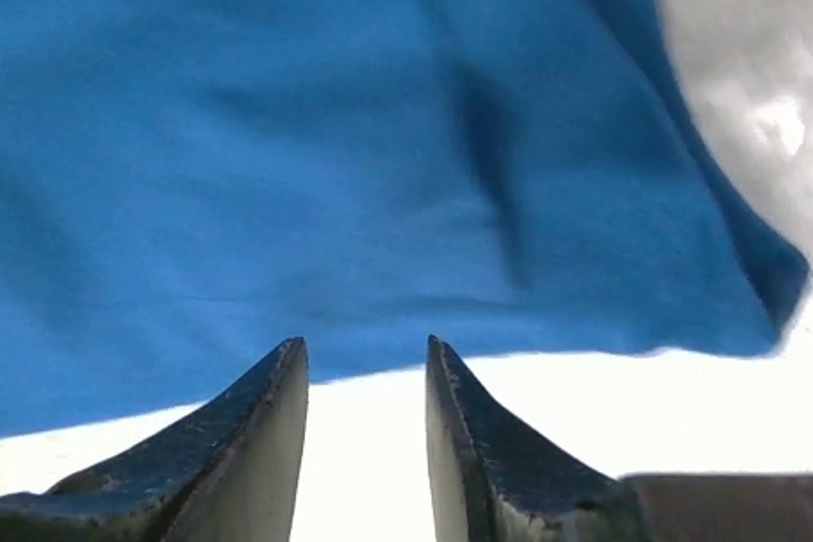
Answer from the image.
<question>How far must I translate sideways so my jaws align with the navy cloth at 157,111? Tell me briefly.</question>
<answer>Roughly 5.5 cm to the left.</answer>
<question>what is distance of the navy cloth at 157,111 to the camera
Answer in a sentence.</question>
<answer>Its depth is about 18.1 cm.</answer>
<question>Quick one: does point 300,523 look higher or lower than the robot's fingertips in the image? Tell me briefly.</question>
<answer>In the image, point 300,523 appears lower than the robot's fingertips.</answer>
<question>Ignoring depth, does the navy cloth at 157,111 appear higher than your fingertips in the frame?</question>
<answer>Yes.</answer>
